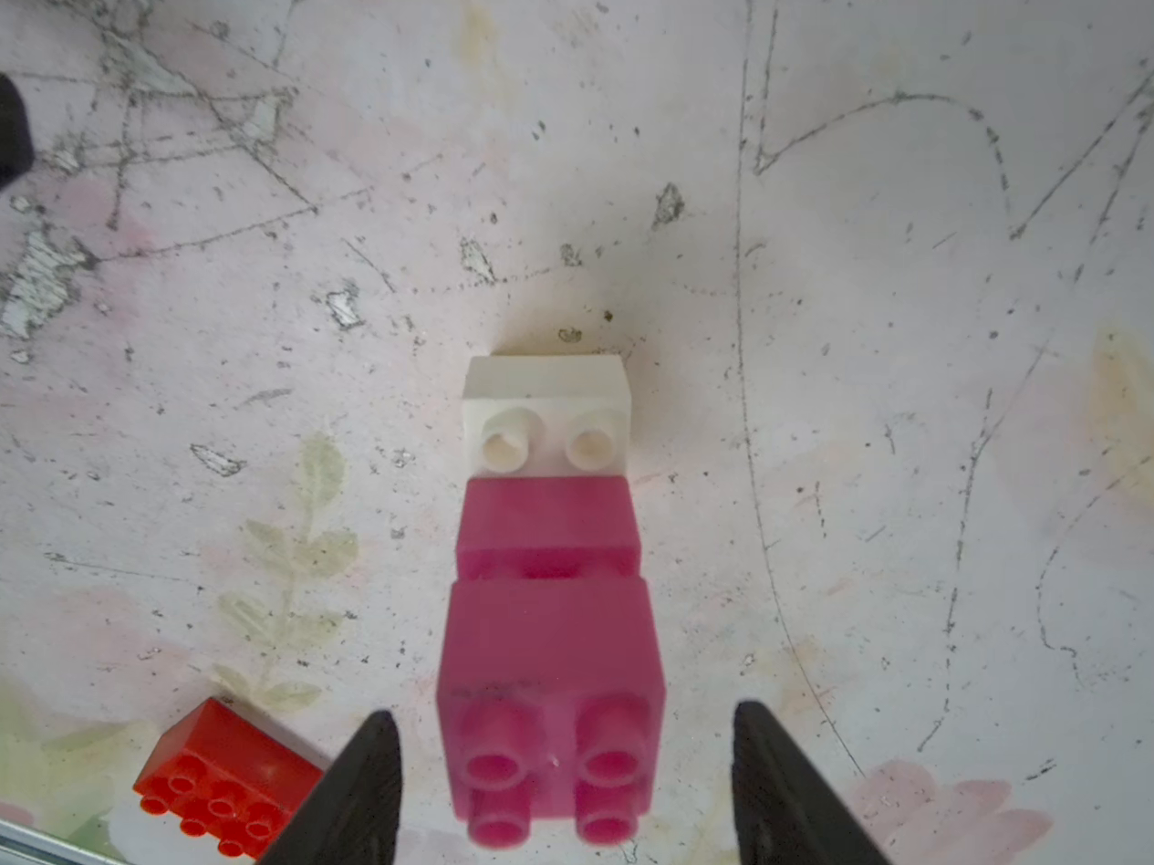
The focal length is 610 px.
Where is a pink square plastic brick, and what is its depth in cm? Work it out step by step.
Position in the image: (552, 674)
Edges: (440, 714), (662, 710)
Span in the image = √((662 - 440)² + (714 - 710)²) = 222 px
Physical span ≈ 3.0 cm
Depth = focal length × physical span / span in the image = 610 × 3.0 / 222 = 8.2 cm
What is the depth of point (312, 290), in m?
0.162
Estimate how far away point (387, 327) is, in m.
0.167
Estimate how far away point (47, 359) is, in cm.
16.8
